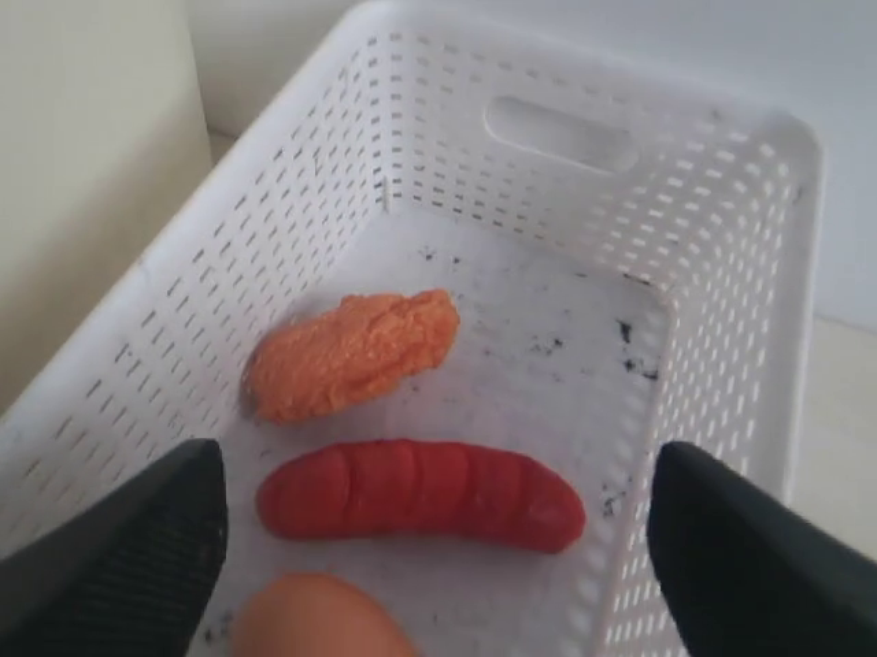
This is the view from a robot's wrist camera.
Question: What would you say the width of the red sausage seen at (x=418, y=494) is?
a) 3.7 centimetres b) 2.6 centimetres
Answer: b

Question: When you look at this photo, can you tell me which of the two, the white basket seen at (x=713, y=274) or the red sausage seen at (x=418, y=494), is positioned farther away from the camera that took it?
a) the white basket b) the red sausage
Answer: a

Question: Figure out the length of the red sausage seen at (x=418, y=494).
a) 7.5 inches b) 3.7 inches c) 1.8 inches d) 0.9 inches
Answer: b

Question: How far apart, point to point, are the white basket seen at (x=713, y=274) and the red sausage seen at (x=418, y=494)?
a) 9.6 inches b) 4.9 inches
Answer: b

